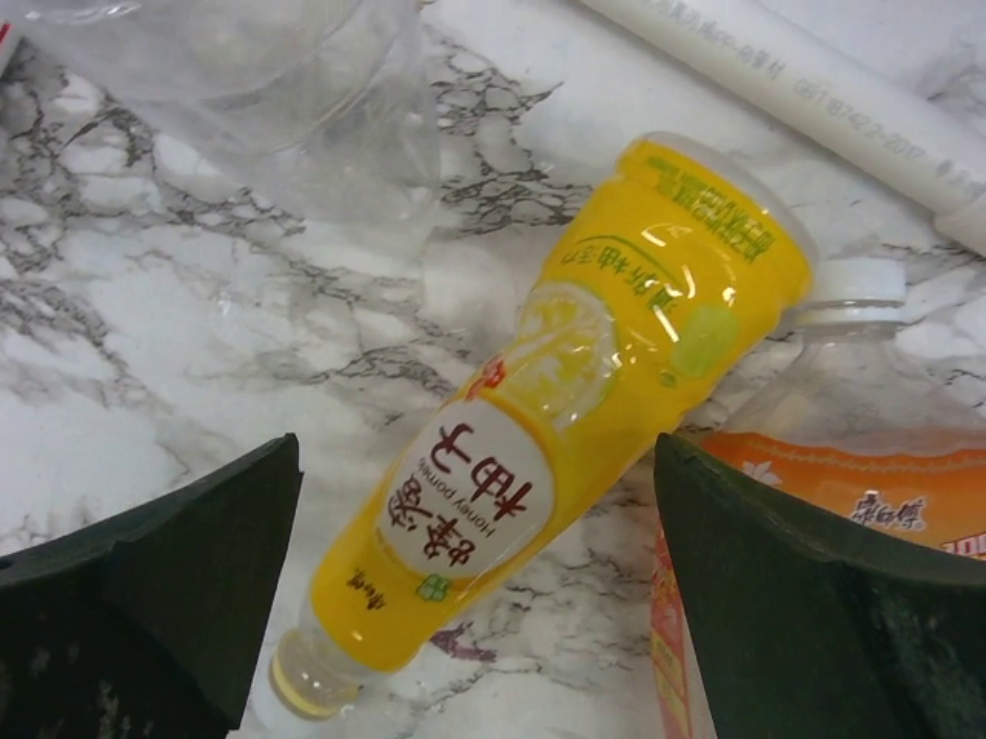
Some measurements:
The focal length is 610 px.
To look directly at the cap near x=857, y=291, should a person sharing the camera's viewpoint turn right or left? -> Right
To have a horizontal scan of the image reach the yellow bottle near x=683, y=260 before the cap near x=857, y=291, should it begin at the right or left edge? -> Left
From the camera's perspective, if the gripper moves sideways to knock the yellow bottle near x=683, y=260 aside, is the gripper side farthest from the yellow bottle near x=683, y=260 its right or left? -> Left
